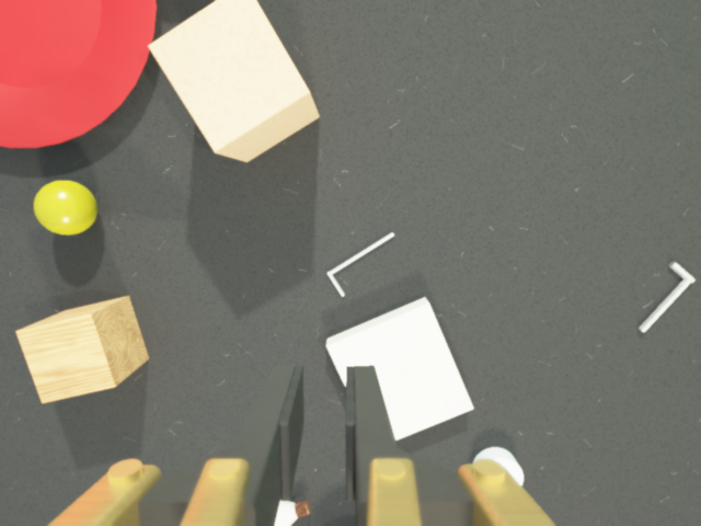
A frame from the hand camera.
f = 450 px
Between the box seen at x=236, y=78 and the ball seen at x=65, y=207, the nearer to the camera turns out to be the box.
Between the cube seen at x=83, y=349 and the bulb seen at x=291, y=512, the nearer to the camera turns out to be the cube.
distance from the box seen at x=236, y=78 to the cube seen at x=83, y=349 is roughly 229 millimetres
The hex key seen at x=353, y=259 lies at roughly 384 millimetres from the camera.
Going straight from the bulb seen at x=291, y=512 to the spot at pixel x=638, y=468 covers 323 millimetres.
In camera coordinates, the spot at pixel x=571, y=254 has a depth of 387 millimetres.
The real-world distance between the hex key seen at x=353, y=259 and the ball seen at x=65, y=207 is approximately 226 millimetres.
